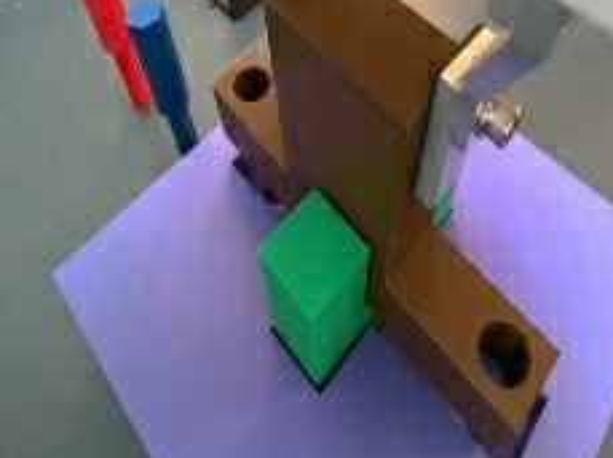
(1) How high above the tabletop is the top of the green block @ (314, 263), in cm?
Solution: around 10.9cm
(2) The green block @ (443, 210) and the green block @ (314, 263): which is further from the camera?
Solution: the green block @ (443, 210)
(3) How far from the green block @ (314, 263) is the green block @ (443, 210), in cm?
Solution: around 8.7cm
